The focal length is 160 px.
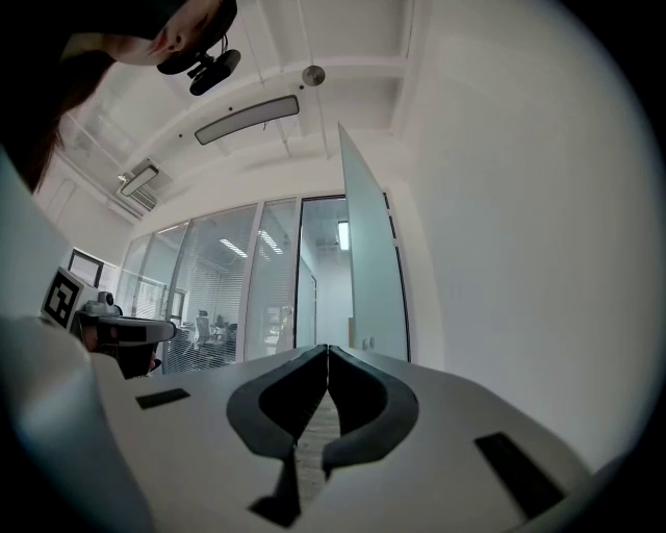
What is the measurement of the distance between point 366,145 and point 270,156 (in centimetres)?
138.8

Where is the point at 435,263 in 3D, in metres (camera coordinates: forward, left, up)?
(1.161, -0.866, 0.015)

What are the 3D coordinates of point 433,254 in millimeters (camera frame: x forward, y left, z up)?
(1190, -868, 94)

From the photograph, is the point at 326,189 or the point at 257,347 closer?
the point at 257,347

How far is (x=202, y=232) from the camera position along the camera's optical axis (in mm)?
1617

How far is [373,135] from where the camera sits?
6.277 feet

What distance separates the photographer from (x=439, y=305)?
1086 mm

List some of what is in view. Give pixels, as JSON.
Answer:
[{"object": "glass door", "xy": [365, 271]}]

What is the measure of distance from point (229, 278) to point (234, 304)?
269mm

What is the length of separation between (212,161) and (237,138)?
2.321ft

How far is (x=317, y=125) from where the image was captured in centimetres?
192.3

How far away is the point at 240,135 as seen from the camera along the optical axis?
6.266ft

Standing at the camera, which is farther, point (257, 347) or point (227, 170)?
point (227, 170)

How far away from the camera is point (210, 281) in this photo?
1382mm

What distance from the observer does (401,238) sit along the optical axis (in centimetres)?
131.7

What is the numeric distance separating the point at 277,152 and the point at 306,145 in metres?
0.442

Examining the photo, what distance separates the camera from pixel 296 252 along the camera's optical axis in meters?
1.387

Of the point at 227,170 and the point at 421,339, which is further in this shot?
the point at 227,170
